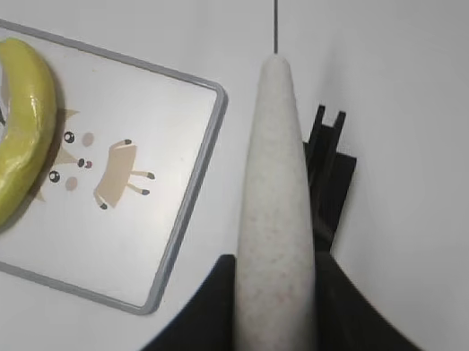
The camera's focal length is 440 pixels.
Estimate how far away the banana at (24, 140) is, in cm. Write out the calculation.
Real size ≈ 13.7 cm
Opposite edges: (24, 42), (24, 199)
Size in the image = 199 - 42 = 157 px
Distance = focal length * real size / size in the image = 440 * 13.7 / 157 = 38.4 cm
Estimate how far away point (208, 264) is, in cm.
40.2
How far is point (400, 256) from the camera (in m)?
0.404
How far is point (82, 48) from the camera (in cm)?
41.1
